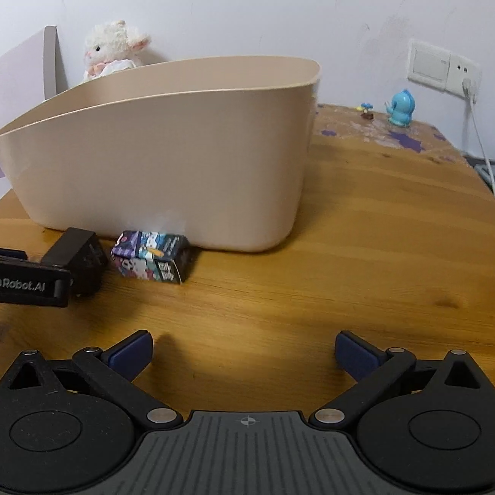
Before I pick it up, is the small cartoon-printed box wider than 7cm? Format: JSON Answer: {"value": false}
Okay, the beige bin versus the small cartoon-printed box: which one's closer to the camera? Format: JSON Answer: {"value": "beige bin"}
